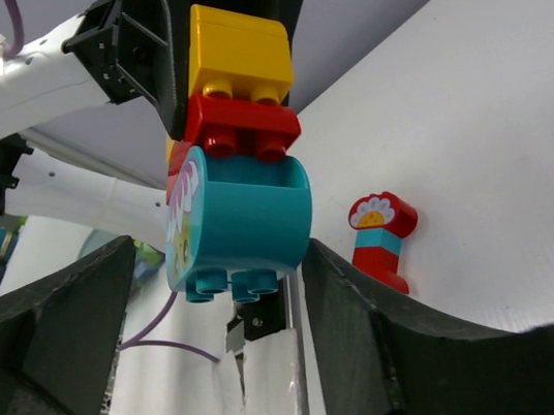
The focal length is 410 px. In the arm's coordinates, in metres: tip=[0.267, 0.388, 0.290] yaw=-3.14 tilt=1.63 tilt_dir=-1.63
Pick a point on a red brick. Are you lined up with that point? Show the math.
Red brick: at (239, 125)
Going straight down, the gripper lands at: (534, 404)
Offset right in the picture ~ 0.042 m (as if seen from straight overhead; perspective puts the point's pixel left of the landing spot)
Offset up in the picture ~ 0.007 m
Picture right, in the arm's axes = (cos(yaw), sin(yaw)) = (cos(-3.14), sin(-3.14)) = (-1.000, -0.002)
Picture up, in the arm's axes = (-sin(yaw), cos(yaw)) = (0.002, -1.000)
Move = offset right * picture right + offset up * picture up = 0.042 * (-1.000, -0.002) + 0.007 * (0.002, -1.000) = (-0.042, -0.007) m
Target = tip + move = (0.267, 0.388) + (-0.042, -0.007) = (0.225, 0.381) m
Length of the move = sqrt((-0.042)**2 + (-0.007)**2) = 0.043 m
Lined up (within 0.02 m)? 0.043 >= 0.02, so no
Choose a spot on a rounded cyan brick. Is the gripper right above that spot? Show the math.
Rounded cyan brick: at (249, 223)
Going straight down, the gripper lands at: (534, 404)
Offset right in the picture ~ 0.034 m (as if seen from straight overhead; perspective puts the point's pixel left of the landing spot)
Offset up in the picture ~ -0.020 m (as if seen from straight overhead; perspective puts the point's pixel above the landing spot)
Picture right, in the arm's axes = (cos(yaw), sin(yaw)) = (cos(-3.14), sin(-3.14)) = (-1.000, -0.002)
Picture up, in the arm's axes = (-sin(yaw), cos(yaw)) = (0.002, -1.000)
Move = offset right * picture right + offset up * picture up = 0.034 * (-1.000, -0.002) + (-0.020) * (0.002, -1.000) = (-0.034, 0.020) m
Target = tip + move = (0.267, 0.388) + (-0.034, 0.020) = (0.233, 0.408) m
Length of the move = sqrt((-0.034)**2 + 0.020**2) = 0.039 m
Lined up (within 0.02 m)? 0.039 >= 0.02, so no
